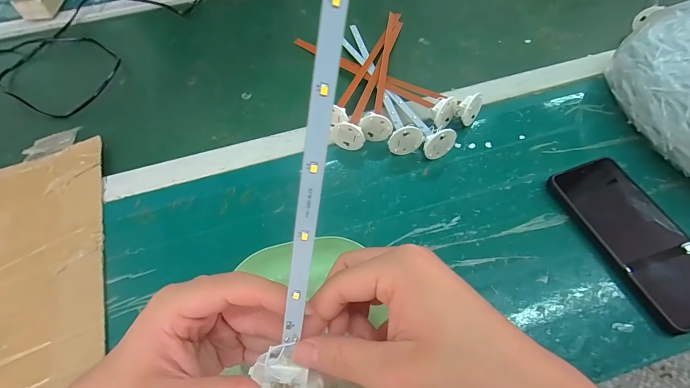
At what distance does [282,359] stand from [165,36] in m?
0.61

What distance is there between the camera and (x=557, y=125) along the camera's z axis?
1.290ft

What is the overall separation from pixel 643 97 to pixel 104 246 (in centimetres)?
60.2

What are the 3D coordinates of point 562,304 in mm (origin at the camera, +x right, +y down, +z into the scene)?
(191, 97, 287)

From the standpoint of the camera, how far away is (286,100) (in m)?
0.46

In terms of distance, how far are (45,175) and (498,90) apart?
0.57 metres

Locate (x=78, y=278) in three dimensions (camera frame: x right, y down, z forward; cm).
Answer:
(-26.0, 8.2, 31.8)

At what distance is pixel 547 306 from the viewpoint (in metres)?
0.29

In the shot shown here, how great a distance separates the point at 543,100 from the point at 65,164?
0.60 m

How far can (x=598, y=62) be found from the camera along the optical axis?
45.2 centimetres

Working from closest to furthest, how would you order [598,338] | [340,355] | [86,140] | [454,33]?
[340,355] < [598,338] < [86,140] < [454,33]

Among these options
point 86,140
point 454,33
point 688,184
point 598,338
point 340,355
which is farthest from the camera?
point 454,33

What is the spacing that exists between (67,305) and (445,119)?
1.426 ft

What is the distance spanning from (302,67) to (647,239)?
51.3 cm

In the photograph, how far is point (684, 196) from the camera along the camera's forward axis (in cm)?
33.7

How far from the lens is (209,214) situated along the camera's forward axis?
1.154 feet

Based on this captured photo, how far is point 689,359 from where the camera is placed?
2.926 ft

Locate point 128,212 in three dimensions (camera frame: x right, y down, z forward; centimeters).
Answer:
(-23.8, 2.0, 35.9)

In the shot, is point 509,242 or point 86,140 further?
point 86,140

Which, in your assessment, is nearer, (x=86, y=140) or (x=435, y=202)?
(x=435, y=202)

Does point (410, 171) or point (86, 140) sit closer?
point (410, 171)

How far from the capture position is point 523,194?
346mm

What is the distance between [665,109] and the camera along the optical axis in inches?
13.43
